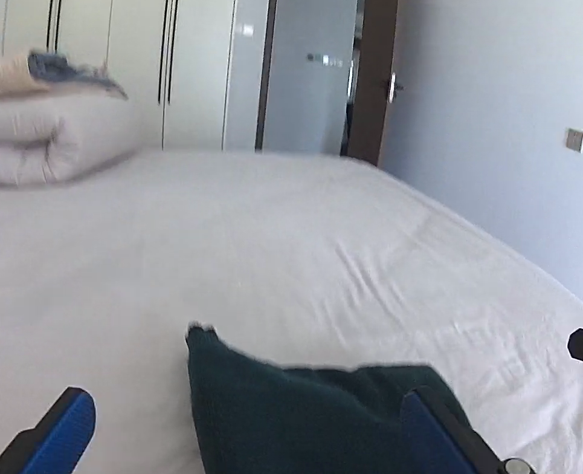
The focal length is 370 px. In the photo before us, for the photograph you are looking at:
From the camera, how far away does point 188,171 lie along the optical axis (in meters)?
1.175

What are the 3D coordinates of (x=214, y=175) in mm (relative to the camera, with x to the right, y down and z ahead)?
(-241, -199, 1152)

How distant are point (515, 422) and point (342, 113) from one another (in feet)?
13.990

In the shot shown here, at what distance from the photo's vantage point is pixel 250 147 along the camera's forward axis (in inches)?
123.66

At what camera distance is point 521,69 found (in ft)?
4.810

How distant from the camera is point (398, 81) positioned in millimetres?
2552

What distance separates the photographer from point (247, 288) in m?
0.524

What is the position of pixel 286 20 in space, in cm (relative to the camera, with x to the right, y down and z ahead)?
(1.0, -227.8, 343.7)

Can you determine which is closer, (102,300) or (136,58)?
(102,300)

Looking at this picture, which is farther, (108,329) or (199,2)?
(199,2)

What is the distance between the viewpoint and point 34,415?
247 millimetres

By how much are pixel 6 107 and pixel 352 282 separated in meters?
1.109

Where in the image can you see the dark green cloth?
(325,473)

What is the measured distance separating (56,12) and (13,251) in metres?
2.462

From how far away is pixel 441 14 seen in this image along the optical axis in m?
1.971

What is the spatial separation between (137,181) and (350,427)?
3.126 ft

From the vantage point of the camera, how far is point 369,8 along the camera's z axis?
8.562 feet

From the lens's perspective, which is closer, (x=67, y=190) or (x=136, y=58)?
(x=67, y=190)
